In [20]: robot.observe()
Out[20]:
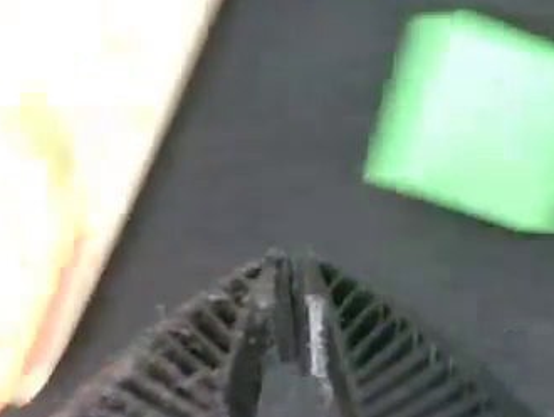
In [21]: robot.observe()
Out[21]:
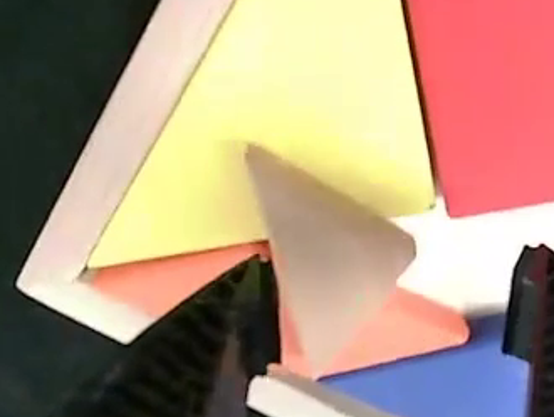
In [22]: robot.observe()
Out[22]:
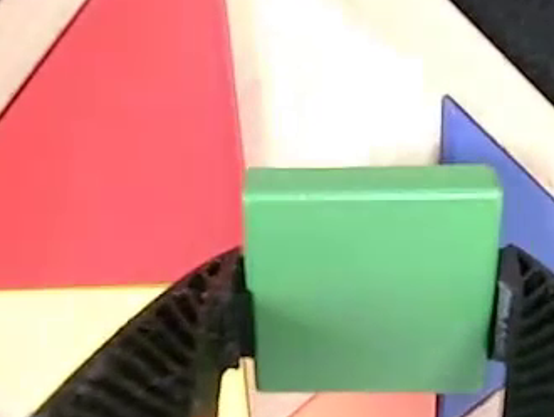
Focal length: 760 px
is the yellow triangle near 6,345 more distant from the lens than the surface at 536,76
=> Yes
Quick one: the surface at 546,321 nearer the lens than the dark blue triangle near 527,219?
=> Yes
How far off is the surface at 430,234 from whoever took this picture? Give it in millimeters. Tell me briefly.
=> It's roughly 115 mm from the lens.
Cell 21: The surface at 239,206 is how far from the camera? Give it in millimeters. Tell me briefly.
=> Estimated at 147 mm.
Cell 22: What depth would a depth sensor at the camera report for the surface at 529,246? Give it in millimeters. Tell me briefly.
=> The depth is 143 mm.
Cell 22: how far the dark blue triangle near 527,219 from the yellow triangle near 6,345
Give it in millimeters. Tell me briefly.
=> I get 104 mm.
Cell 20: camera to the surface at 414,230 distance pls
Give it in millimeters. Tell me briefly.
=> I'd estimate 165 mm.
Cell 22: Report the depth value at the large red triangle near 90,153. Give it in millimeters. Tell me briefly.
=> That's 137 mm.
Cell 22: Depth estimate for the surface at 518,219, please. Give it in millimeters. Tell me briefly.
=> Somewhere near 141 mm.
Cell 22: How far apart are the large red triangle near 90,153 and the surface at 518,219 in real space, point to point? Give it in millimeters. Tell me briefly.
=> Around 79 mm, point to point.
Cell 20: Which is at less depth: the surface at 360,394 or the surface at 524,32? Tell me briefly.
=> Going with the surface at 360,394.
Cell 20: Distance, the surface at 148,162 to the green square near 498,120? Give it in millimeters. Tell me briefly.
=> My estimate is 72 mm.
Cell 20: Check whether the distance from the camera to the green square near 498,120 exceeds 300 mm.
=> No
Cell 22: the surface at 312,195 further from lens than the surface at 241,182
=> No
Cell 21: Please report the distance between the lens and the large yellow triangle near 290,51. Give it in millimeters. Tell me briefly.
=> 131 mm, roughly.
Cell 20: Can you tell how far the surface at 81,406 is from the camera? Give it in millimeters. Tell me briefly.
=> Estimated at 97 mm.
